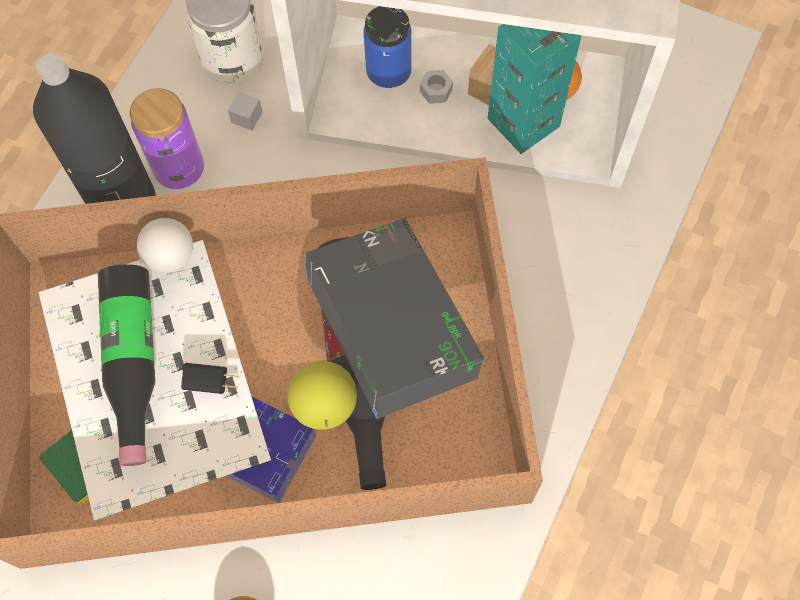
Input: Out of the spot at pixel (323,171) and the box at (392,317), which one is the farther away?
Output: the spot at pixel (323,171)
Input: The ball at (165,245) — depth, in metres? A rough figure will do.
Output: roughly 1.3 m
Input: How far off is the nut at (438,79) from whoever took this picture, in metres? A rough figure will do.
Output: roughly 1.5 m
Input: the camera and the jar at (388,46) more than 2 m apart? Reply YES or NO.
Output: NO
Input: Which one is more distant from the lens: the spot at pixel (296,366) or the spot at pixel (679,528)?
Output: the spot at pixel (679,528)
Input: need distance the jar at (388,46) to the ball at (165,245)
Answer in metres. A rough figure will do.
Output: roughly 0.4 m
